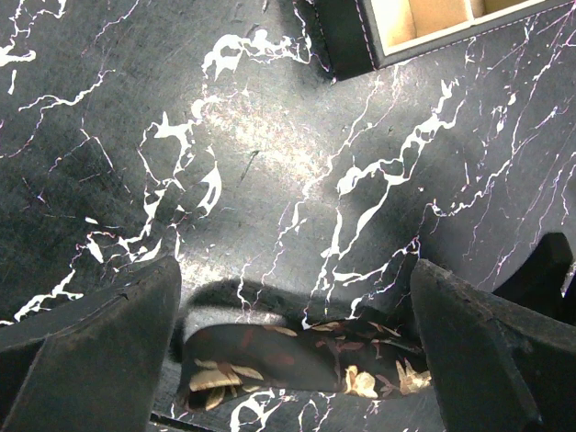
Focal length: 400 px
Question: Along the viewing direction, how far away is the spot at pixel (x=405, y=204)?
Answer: 27cm

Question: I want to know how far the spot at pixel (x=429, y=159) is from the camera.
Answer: 27cm

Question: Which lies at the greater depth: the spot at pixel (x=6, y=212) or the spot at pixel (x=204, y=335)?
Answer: the spot at pixel (x=204, y=335)

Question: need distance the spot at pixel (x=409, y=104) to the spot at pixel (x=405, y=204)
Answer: 7cm

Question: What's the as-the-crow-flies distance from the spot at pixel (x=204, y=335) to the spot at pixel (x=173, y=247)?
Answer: 6cm

